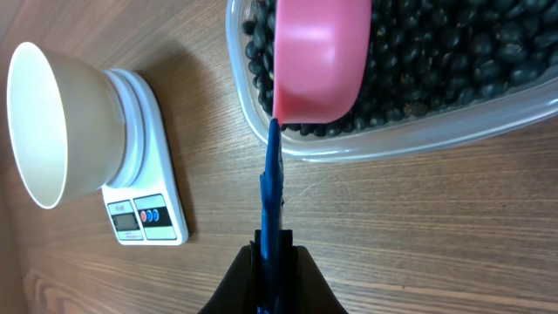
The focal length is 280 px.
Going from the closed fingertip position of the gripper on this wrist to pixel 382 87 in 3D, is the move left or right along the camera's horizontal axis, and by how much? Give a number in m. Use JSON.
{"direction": "right", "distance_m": 0.053}

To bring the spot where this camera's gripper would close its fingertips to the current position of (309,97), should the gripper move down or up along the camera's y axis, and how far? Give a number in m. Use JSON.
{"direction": "up", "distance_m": 0.058}

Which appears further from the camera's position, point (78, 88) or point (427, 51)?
point (78, 88)

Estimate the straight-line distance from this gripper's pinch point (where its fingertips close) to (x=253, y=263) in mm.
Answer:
18

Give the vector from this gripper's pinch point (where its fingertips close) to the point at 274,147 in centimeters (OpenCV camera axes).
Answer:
(0.0, -3.8, 0.1)

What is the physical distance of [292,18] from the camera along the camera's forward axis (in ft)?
0.324

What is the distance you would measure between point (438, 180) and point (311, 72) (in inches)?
4.74

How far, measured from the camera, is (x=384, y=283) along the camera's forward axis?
20.1cm

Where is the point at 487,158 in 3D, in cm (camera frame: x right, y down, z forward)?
(12.0, 0.1, 15.9)

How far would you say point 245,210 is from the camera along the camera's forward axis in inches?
10.67

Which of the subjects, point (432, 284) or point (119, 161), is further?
point (119, 161)

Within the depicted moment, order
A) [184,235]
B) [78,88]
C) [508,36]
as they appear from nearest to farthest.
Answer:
[508,36] → [78,88] → [184,235]

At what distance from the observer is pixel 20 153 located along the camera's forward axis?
33.3cm

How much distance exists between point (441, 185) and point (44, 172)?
414 millimetres

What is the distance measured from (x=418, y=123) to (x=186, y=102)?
24.6 cm

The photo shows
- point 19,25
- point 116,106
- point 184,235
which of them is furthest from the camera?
point 19,25

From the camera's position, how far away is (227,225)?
11.33 inches

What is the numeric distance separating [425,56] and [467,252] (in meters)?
0.121

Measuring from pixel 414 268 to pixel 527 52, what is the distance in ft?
0.458

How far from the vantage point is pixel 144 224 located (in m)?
0.344

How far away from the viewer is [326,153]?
140 millimetres

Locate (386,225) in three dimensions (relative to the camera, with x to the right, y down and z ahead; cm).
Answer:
(7.7, 4.8, 19.6)

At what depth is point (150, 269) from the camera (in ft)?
1.268

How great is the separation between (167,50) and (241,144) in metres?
0.145

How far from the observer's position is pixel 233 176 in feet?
0.903

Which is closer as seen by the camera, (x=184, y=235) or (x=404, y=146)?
(x=404, y=146)

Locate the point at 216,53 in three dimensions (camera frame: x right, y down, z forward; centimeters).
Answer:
(-5.7, -9.8, 26.9)
